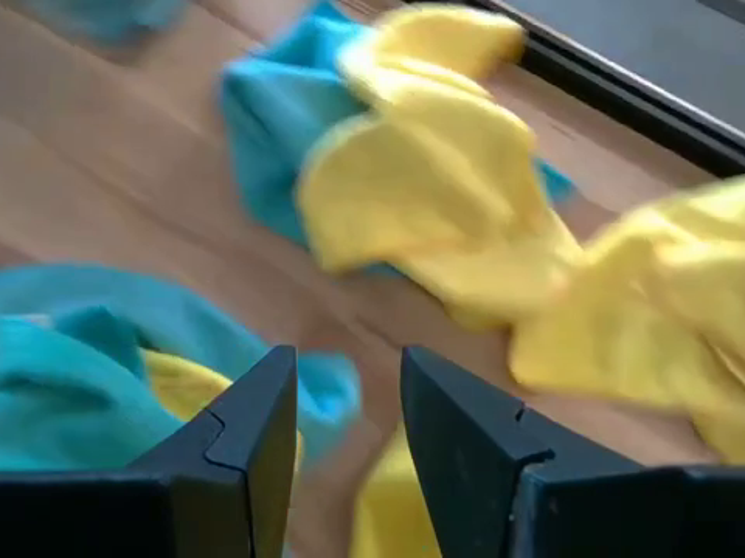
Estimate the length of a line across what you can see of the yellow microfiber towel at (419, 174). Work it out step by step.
Physical size ≈ 14.2 cm
Endpoints: (300, 206), (533, 145)
Apparent size = √((533 - 300)² + (206 - 145)²) = 241 px
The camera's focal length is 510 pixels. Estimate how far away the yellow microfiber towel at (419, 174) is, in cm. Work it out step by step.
Distance = focal length · physical size / apparent size = 510 · 14.2 / 241 = 30.0 cm
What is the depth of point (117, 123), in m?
0.36
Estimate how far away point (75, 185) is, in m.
0.35
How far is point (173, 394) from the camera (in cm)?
26.8
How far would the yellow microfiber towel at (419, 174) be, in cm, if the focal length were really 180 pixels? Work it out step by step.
Distance = focal length · physical size / apparent size = 180 · 14.2 / 241 = 10.6 cm
